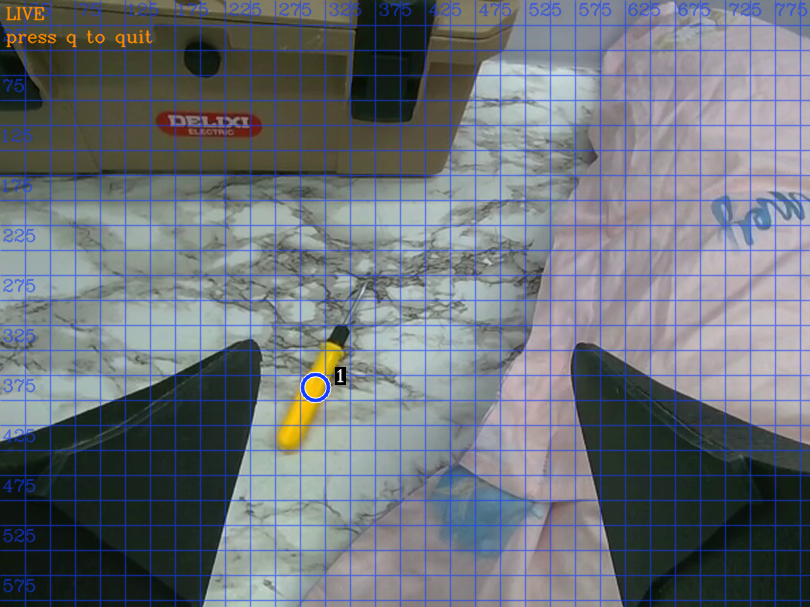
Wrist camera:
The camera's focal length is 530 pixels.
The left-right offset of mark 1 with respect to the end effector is 80 mm left.
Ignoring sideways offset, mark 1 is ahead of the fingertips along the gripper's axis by 106 mm.
